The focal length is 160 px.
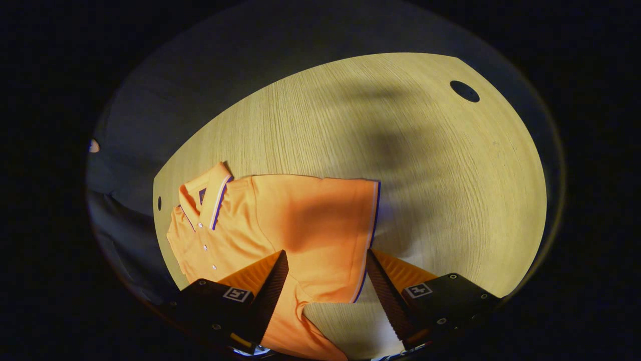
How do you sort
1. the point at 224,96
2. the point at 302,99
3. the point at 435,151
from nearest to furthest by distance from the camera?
the point at 435,151
the point at 302,99
the point at 224,96

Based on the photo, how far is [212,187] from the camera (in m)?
0.21

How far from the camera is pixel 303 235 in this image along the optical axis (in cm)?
16.5

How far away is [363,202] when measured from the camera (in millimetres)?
154

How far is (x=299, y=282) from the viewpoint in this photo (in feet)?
0.49

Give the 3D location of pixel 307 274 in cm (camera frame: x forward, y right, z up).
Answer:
(14.8, -1.5, -11.0)

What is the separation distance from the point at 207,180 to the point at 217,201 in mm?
60

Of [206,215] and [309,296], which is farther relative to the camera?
[206,215]

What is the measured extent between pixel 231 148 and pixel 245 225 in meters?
0.14

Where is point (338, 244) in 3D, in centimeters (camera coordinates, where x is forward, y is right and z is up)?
(15.2, 1.8, -6.8)

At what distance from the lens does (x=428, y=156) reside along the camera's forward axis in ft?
0.44

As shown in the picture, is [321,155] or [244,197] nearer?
[321,155]

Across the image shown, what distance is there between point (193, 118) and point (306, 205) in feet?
1.07

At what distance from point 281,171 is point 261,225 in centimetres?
7.8

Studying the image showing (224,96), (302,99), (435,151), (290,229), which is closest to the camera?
(435,151)

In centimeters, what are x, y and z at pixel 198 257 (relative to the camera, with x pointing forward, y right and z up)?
(21.7, -24.4, -16.4)

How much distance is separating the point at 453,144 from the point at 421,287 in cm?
15.8

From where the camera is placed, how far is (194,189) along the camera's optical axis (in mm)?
244

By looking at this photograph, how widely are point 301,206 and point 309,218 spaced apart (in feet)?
0.06

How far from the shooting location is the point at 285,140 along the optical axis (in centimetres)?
19.0

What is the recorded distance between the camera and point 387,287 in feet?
0.25

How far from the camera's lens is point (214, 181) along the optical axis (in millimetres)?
213

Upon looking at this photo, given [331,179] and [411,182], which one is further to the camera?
[331,179]
